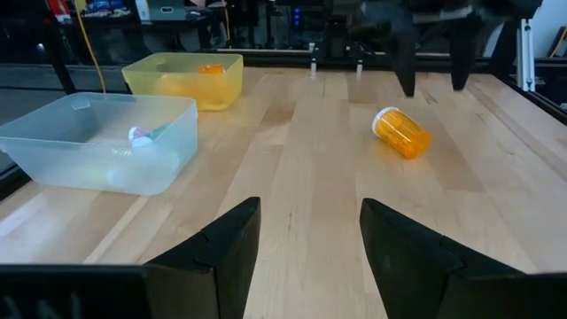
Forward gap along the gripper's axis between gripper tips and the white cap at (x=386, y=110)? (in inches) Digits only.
11.5
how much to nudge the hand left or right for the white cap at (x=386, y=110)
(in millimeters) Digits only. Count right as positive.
125
